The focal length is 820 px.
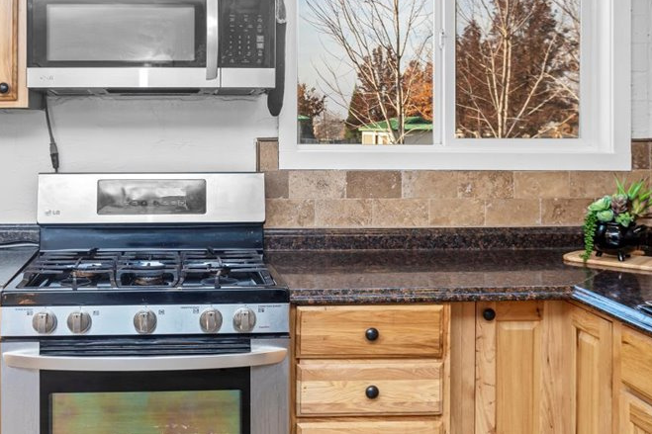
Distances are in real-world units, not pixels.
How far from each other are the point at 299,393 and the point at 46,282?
762 mm

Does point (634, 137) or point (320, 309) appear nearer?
point (320, 309)

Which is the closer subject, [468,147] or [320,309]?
[320,309]

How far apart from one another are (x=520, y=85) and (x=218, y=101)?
1.13 m

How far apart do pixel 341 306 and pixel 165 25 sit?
997mm

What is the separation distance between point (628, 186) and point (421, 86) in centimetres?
81

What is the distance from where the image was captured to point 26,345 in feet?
6.85

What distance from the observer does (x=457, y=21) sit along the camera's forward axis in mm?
3052

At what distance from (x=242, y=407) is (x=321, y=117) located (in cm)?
120

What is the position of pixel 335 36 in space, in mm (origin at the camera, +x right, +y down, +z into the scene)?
(32, -655, 2978)

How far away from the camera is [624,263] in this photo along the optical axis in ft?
8.69

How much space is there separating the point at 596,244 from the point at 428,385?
0.82 meters

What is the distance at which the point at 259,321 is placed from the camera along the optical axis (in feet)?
7.18

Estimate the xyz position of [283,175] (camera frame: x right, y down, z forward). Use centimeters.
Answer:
(-15, -15, 286)

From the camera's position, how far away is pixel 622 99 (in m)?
3.08

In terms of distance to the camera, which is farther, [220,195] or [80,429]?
[220,195]

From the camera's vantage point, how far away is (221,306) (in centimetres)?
216

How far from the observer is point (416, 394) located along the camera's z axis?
2312 millimetres

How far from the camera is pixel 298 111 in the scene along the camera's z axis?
2930mm

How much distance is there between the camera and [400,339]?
2.30 meters

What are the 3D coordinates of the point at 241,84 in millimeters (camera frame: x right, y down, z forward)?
(-257, -404, 2478)
